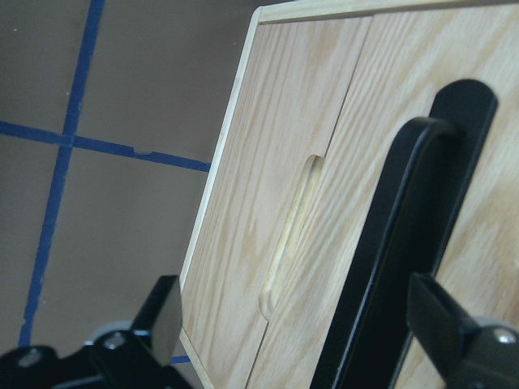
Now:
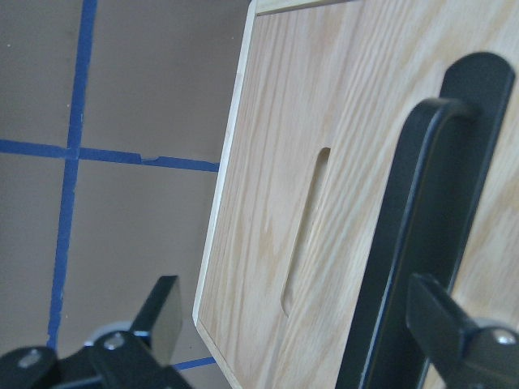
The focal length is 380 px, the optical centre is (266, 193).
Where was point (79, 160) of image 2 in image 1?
[73, 148]
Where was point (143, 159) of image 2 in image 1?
[136, 152]
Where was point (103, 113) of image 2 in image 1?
[101, 104]
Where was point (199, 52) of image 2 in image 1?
[200, 54]
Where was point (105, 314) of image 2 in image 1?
[83, 304]
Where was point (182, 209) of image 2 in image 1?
[169, 205]
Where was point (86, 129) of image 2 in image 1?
[82, 118]
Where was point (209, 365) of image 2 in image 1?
[183, 364]
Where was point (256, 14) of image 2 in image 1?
[259, 23]
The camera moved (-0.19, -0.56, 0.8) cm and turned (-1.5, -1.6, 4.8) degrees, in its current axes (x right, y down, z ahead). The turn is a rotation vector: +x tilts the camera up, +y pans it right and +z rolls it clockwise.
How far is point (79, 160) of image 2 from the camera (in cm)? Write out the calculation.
Same point in image 1: (73, 148)
Lens distortion: small
With the camera's turn undone = (73, 148) rotated by (1.5, 1.6, -4.8) degrees = (82, 154)
Shift in y = 154 - 160 = -6 px, too small to triangulate
Depth by eye ~ 31.3 cm
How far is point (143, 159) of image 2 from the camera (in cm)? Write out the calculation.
Same point in image 1: (136, 152)
Lens distortion: small
With the camera's turn undone = (136, 152) rotated by (1.5, 1.6, -4.8) degrees = (144, 153)
Shift in y = 153 - 159 = -6 px, too small to triangulate
Depth by eye ~ 33.8 cm
